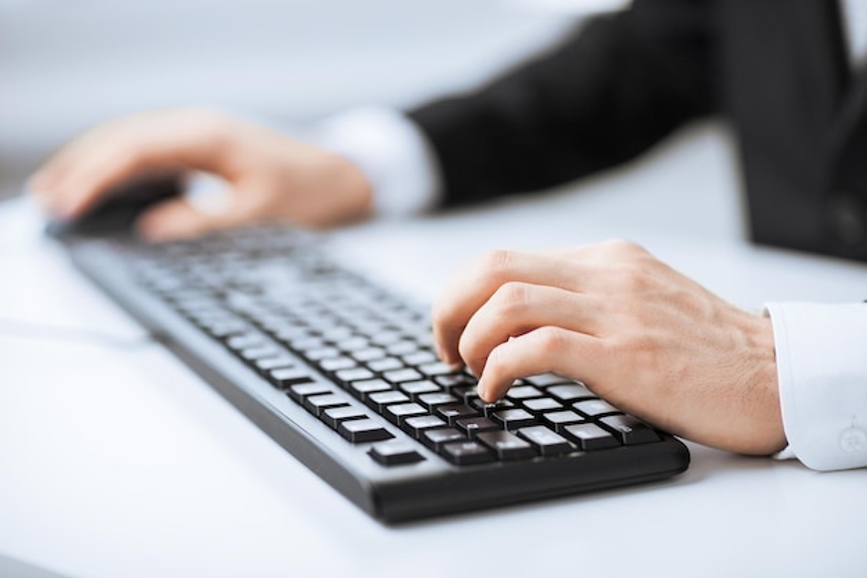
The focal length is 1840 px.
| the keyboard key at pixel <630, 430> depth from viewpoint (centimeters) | 73.9 |
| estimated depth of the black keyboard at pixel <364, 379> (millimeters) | 808 |
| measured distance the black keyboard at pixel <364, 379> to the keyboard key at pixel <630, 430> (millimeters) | 130 |
